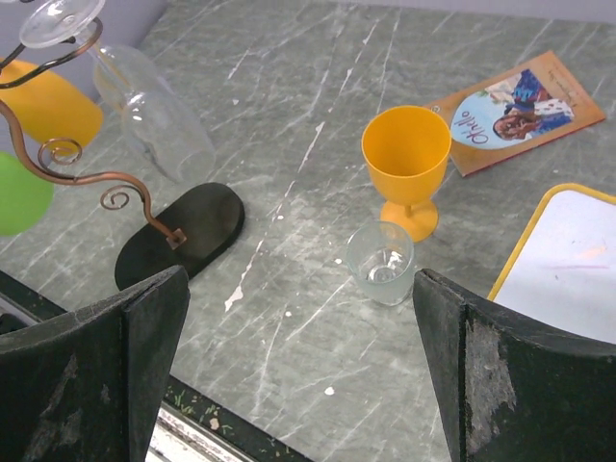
If the camera rolled a full turn around its lens axis, which side of the image would the yellow goblet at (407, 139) be on, right or left? Right.
Does a leftward nudge carry the yellow goblet toward the centre or away from the centre of the image? Toward the centre.
